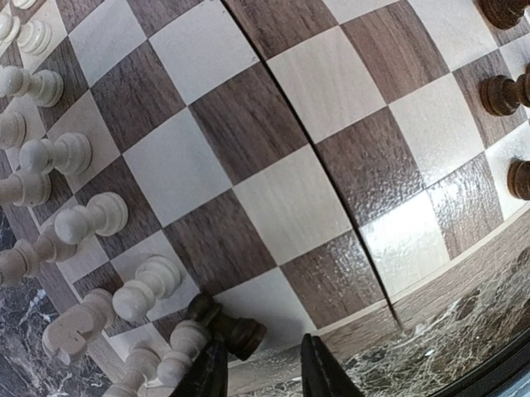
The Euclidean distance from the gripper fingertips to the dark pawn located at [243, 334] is 1.0 cm.
